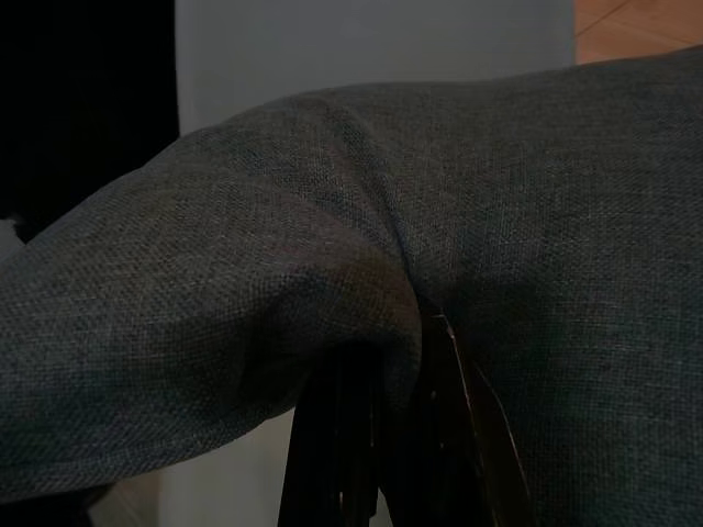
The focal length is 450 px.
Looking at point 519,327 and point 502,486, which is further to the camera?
point 519,327

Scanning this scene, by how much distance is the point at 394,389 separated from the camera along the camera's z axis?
0.249ft

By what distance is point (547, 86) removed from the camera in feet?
0.432

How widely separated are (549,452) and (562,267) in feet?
0.118

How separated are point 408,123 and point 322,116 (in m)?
0.024

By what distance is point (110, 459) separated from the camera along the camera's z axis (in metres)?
0.066

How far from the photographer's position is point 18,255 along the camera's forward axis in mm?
78

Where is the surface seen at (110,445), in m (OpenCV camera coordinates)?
(-0.035, 0.027, 0.065)

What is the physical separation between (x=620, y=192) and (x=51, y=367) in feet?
0.360

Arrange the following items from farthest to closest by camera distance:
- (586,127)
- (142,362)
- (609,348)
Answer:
(586,127), (609,348), (142,362)

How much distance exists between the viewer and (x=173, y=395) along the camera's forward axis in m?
0.065

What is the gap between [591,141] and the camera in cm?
11.0

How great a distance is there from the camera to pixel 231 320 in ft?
0.206

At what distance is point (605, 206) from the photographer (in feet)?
0.317

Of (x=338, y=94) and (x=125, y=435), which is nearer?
(x=125, y=435)

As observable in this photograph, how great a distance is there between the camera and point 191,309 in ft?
0.201

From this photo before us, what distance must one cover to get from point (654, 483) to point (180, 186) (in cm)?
9.6

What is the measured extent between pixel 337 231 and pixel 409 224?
0.026 meters

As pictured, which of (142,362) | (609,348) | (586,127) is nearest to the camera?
(142,362)

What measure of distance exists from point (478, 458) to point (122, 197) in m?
0.077

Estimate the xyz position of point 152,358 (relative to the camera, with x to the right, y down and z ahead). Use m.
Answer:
(-0.027, 0.013, 0.060)

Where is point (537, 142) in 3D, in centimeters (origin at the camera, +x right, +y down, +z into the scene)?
(4.6, -3.0, 11.3)

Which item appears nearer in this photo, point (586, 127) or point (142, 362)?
point (142, 362)
